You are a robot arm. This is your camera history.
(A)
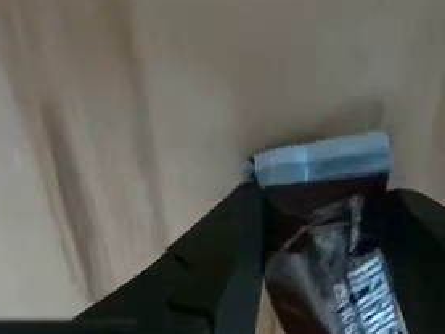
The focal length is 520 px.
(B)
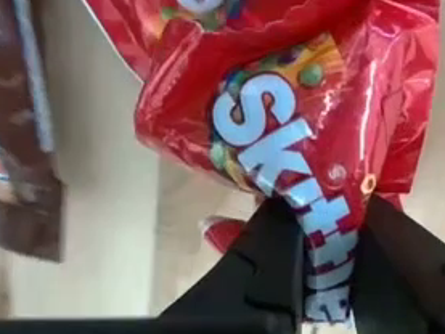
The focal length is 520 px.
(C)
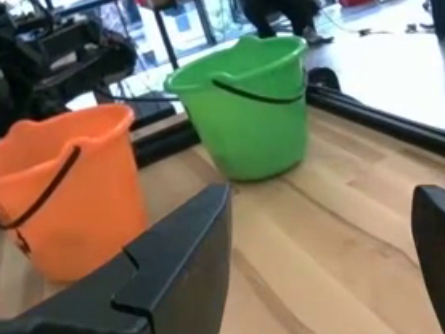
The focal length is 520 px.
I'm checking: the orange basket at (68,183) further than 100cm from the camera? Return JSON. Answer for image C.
{"estimate": false}
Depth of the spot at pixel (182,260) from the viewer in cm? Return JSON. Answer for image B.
{"estimate_cm": 14.7}
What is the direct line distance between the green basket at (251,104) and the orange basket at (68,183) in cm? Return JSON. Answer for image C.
{"estimate_cm": 19.0}
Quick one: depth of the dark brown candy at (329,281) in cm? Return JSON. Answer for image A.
{"estimate_cm": 10.6}
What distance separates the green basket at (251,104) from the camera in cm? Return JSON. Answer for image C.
{"estimate_cm": 53.5}
